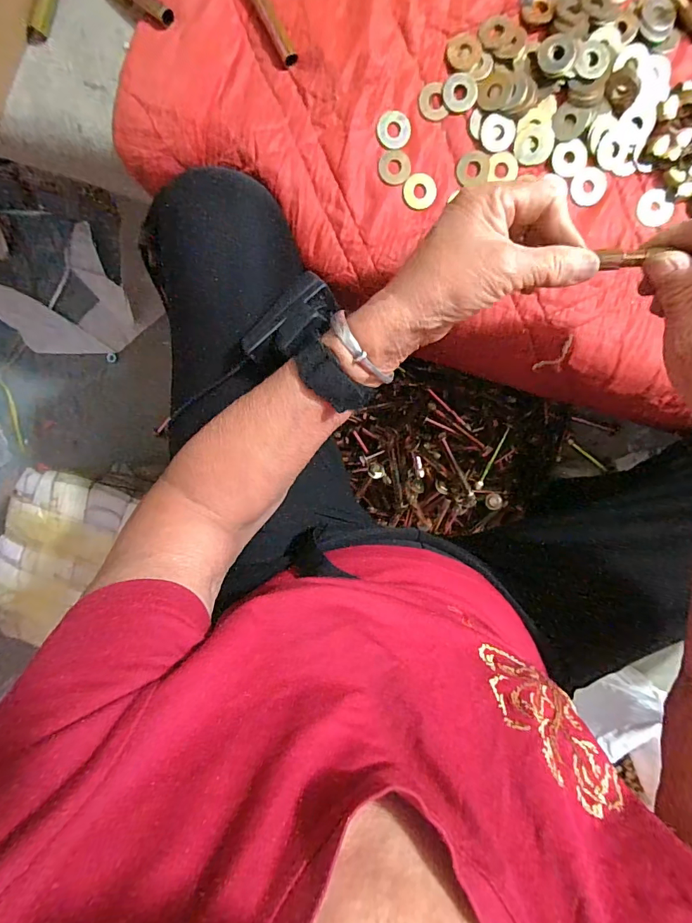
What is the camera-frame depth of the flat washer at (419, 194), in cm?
32.0
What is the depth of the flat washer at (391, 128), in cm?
31.1
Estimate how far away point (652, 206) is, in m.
0.320
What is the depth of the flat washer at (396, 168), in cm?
31.5
